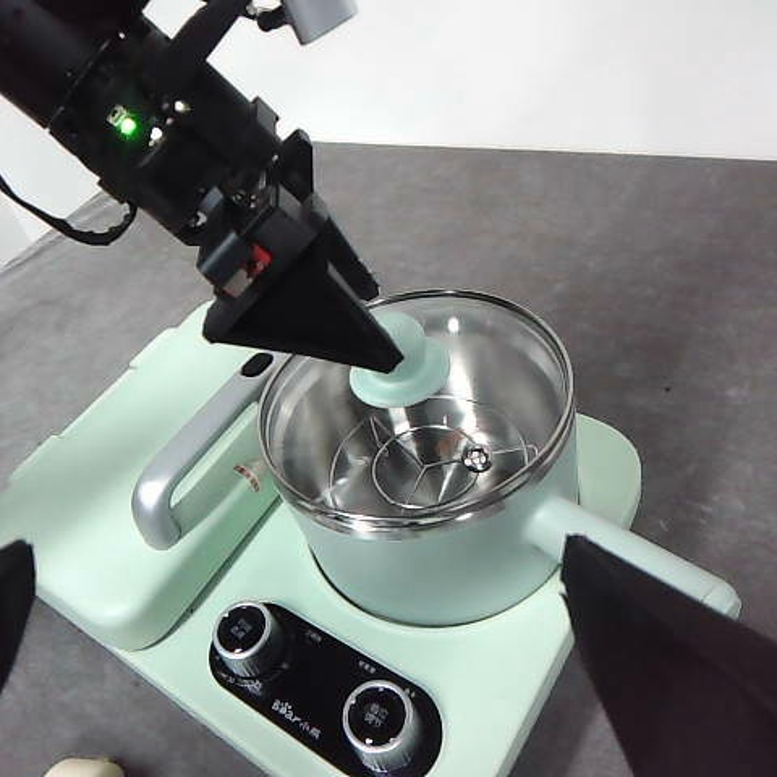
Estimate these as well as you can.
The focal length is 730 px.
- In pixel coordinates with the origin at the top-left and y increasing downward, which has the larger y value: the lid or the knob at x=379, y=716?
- the knob
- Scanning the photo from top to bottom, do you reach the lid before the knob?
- yes
